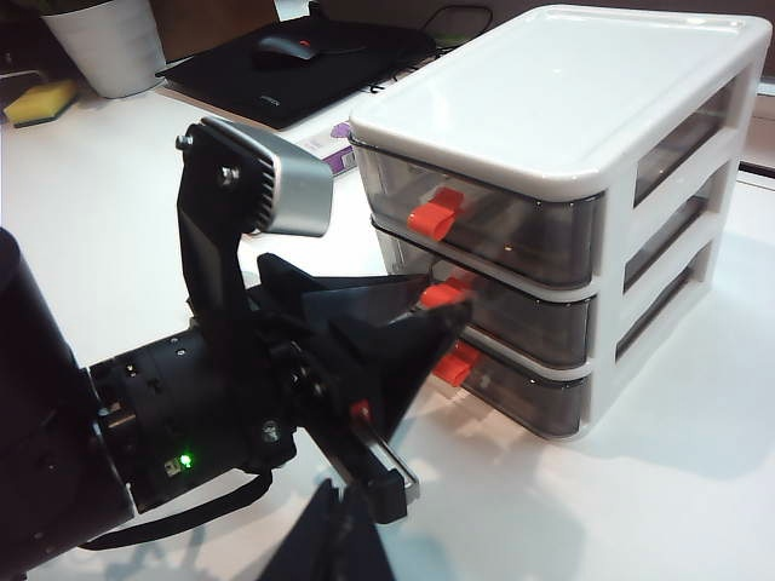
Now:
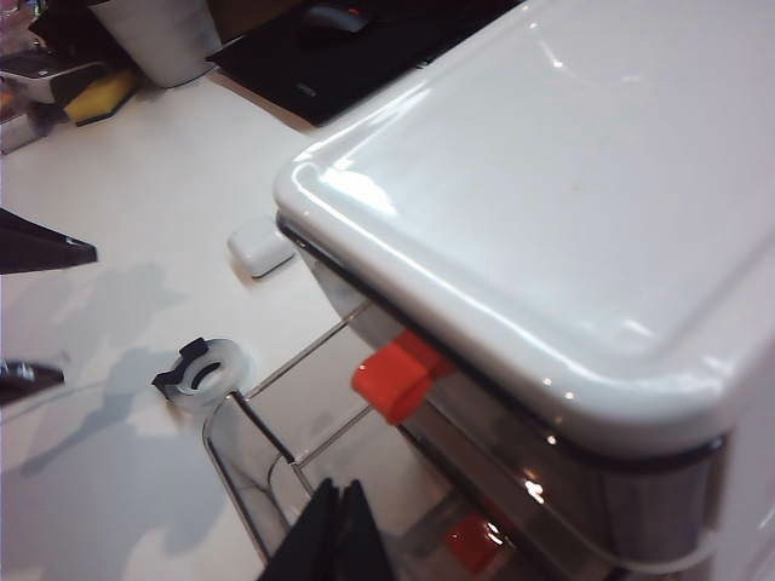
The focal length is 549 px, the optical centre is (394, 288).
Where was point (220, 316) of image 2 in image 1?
hidden
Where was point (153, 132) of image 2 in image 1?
[108, 133]
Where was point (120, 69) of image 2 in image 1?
[59, 79]
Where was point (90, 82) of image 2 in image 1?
[27, 89]
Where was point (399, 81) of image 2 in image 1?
[347, 100]
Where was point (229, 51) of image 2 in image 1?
[181, 68]
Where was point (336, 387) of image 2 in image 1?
hidden
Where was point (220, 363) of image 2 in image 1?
hidden
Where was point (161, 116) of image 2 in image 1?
[113, 121]
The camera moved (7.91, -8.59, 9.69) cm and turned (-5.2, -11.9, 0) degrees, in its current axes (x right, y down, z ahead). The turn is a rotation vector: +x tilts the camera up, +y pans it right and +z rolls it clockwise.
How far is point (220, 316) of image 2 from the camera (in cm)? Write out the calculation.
Match in image 1: hidden, so can't triangulate
Estimated depth ≈ 39.1 cm
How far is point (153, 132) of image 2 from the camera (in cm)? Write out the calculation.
Match in image 1: (108, 133)
Lens distortion: small
Corrected for the turn = (108, 133) rotated by (5.2, 11.9, 0) degrees = (235, 93)
Disparity in x = 235 − 153 = 82 px
Pixels from centre = 235 − 394 = -159 px
Depth = (focal length × move right − pixels from centre × move ahead) ÷ disparity = (549 × 7.91 − (-159) × 9.69) ÷ 82 = (4342.59 − (-1540.71)) ÷ 82 = 5883.3 ÷ 82 = 71.7 cm
